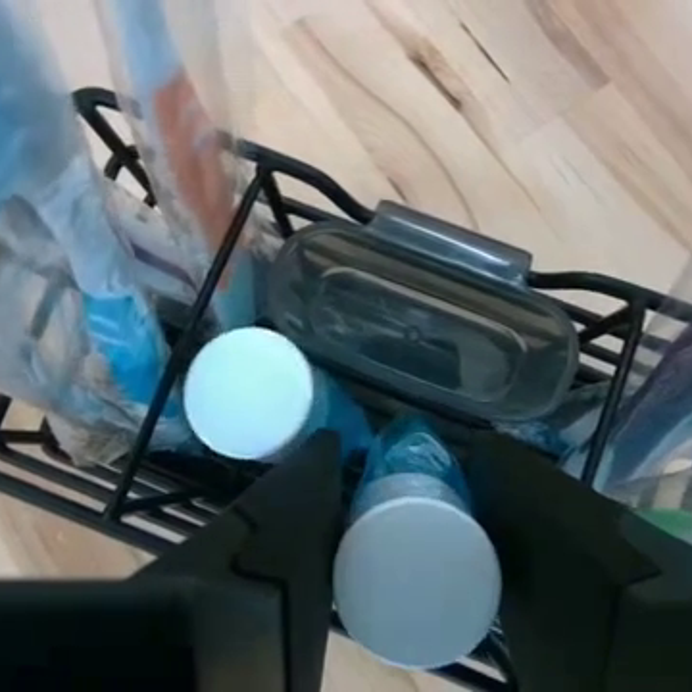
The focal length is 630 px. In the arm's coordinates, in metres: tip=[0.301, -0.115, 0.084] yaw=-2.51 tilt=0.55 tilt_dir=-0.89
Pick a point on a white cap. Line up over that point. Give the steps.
White cap: pixel (252, 373)
Spot straight below the gripper: (389, 459)
Gap right in the picture ≈ -0.025 m
Gap up in the picture ≈ 0.012 m
Picture right, in the arm's axes = (cos(yaw), sin(yaw)) = (cos(-2.51), sin(-2.51)) = (-0.807, -0.590)
Picture up, in the arm's axes = (-sin(yaw), cos(yaw)) = (0.590, -0.807)
Move = gap right * picture right + gap up * picture up = -0.025 * (-0.807, -0.590) + 0.012 * (0.590, -0.807) = (0.027, 0.005) m
New position = tip + move = (0.301, -0.115) + (0.027, 0.005) = (0.328, -0.110) m
Distance to move = sqrt(0.027^2 + 0.005^2) = 0.027 m
Lined up already (within 0.02 m)? 0.027 >= 0.02, so no
